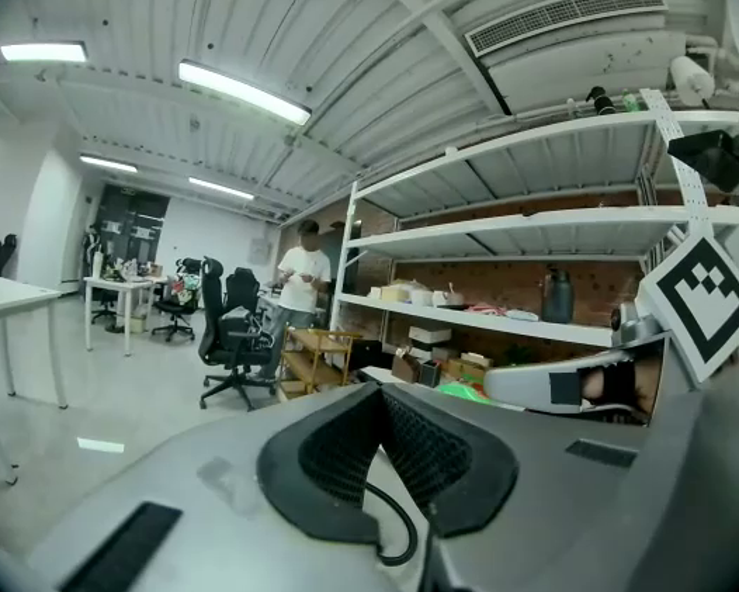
<question>How far is pixel (200,288) from where the picture was taken?
A) 1.4 m
B) 0.7 m
C) 2.7 m</question>
<answer>C) 2.7 m</answer>
<question>I'm wondering how far pixel (419,356) is from pixel (269,393).
A) 2.9 m
B) 0.3 m
C) 0.7 m
D) 1.4 m</question>
<answer>D) 1.4 m</answer>
<question>Please report the distance between the lens and pixel (368,256).
A) 2.5 m
B) 5.2 m
C) 1.2 m</question>
<answer>A) 2.5 m</answer>
<question>I'd like to know which is nearer the camera: pixel (269,191) or pixel (337,333).
A) pixel (337,333)
B) pixel (269,191)</question>
<answer>A) pixel (337,333)</answer>
<question>What is the depth value of pixel (419,356)?
A) 1.5 m
B) 0.4 m
C) 2.7 m
D) 0.8 m</question>
<answer>A) 1.5 m</answer>
<question>Which has the lower depth value, pixel (517,252) or pixel (269,393)?
A) pixel (517,252)
B) pixel (269,393)</question>
<answer>A) pixel (517,252)</answer>
<question>In the actual world, pixel (337,333) is how far from pixel (368,256)?
A) 1.4 m
B) 2.5 m
C) 0.7 m
D) 0.4 m</question>
<answer>A) 1.4 m</answer>
